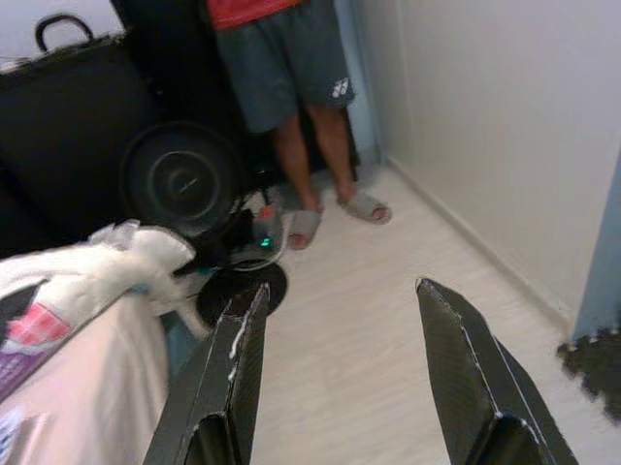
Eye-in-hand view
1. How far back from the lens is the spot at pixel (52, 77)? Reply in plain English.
The distance from the camera to the spot at pixel (52, 77) is 101.4 centimeters.
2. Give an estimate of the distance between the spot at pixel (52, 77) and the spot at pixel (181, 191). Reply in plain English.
The distance from the spot at pixel (52, 77) to the spot at pixel (181, 191) is 43.6 centimeters.
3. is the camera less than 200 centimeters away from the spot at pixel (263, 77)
yes
